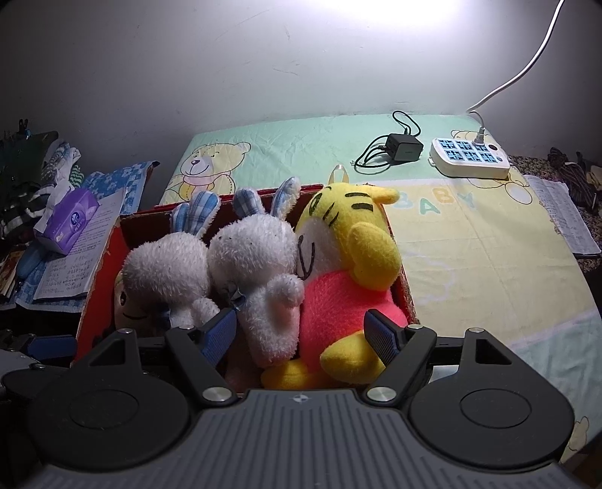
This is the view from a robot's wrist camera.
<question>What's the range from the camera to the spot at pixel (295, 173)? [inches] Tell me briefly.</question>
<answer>The spot at pixel (295, 173) appears at a camera distance of 19.7 in.</answer>
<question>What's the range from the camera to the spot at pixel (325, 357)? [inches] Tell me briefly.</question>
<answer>The spot at pixel (325, 357) appears at a camera distance of 5.7 in.</answer>
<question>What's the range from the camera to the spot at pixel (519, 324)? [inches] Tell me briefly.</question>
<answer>The spot at pixel (519, 324) appears at a camera distance of 11.0 in.</answer>
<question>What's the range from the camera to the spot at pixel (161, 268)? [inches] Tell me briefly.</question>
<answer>The spot at pixel (161, 268) appears at a camera distance of 7.2 in.</answer>
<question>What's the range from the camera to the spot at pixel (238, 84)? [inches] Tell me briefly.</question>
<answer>The spot at pixel (238, 84) appears at a camera distance of 22.3 in.</answer>
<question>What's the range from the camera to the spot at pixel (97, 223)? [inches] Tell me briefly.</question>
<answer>The spot at pixel (97, 223) appears at a camera distance of 19.3 in.</answer>
